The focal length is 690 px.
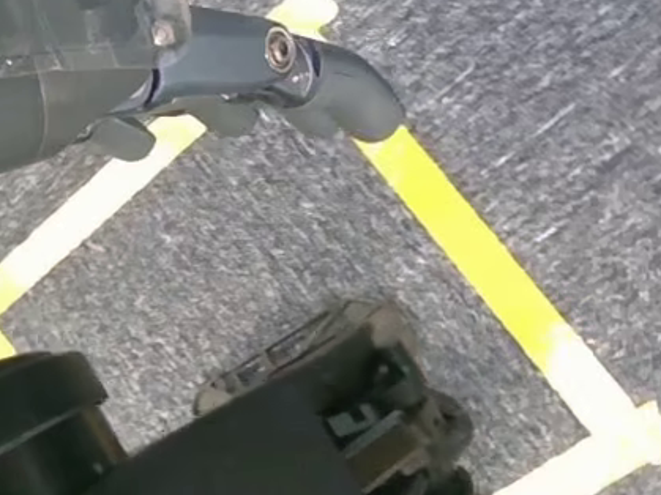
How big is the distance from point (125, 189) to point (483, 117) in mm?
273

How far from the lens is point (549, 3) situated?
0.49 metres

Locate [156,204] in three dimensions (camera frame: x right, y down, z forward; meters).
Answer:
(-0.135, -0.034, 0.521)

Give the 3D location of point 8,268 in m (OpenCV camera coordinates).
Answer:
(-0.266, 0.017, 0.537)

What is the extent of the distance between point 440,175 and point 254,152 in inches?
5.37

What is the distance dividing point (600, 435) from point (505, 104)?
0.769 feet

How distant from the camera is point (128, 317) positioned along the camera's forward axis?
52.1cm

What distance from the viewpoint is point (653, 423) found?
1.559 ft

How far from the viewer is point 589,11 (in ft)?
1.61

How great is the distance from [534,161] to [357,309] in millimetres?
159

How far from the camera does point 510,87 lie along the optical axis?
49.5 centimetres

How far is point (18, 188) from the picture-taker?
0.54 metres

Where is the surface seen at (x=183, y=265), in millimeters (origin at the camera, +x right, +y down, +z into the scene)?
(-113, 14, 516)

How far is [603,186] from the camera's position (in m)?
0.49

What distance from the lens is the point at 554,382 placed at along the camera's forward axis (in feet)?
1.58

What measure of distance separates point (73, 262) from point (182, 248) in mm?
93

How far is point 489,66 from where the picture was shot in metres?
0.50

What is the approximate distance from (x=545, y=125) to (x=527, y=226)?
71mm
